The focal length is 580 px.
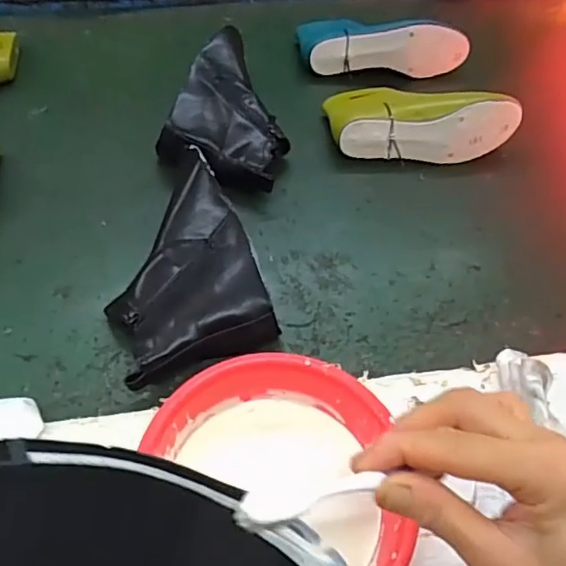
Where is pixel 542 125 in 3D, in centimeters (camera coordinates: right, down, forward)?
(42.4, -25.7, 94.6)

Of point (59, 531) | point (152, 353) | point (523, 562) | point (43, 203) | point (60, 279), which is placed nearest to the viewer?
point (59, 531)

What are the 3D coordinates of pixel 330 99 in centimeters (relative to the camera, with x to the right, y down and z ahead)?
(6.5, -25.1, 79.3)

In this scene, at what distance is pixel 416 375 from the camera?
1.759ft

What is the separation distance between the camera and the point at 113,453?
0.226m

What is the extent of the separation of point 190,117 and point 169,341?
11.96 inches

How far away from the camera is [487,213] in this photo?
0.716 metres

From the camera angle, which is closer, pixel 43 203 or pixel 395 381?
pixel 395 381

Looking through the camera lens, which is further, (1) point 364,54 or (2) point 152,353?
(1) point 364,54

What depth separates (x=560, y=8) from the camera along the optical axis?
110.4cm

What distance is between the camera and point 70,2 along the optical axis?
3.088ft

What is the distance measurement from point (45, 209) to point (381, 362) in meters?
0.425

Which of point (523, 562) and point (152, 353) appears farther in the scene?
point (152, 353)

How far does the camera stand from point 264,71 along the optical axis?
0.864 metres

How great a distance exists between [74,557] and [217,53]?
642mm

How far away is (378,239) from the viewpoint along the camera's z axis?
67.5 cm

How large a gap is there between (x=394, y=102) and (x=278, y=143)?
0.164 metres

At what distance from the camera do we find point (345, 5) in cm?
101.6

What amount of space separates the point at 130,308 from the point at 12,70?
19.07 inches

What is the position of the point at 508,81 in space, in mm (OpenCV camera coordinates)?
(404, -363, 1039)

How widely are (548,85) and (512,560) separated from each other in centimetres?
95.6

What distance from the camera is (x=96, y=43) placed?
895 millimetres

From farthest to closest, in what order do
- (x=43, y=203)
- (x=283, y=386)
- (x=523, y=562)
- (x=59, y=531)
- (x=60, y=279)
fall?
1. (x=43, y=203)
2. (x=60, y=279)
3. (x=283, y=386)
4. (x=523, y=562)
5. (x=59, y=531)
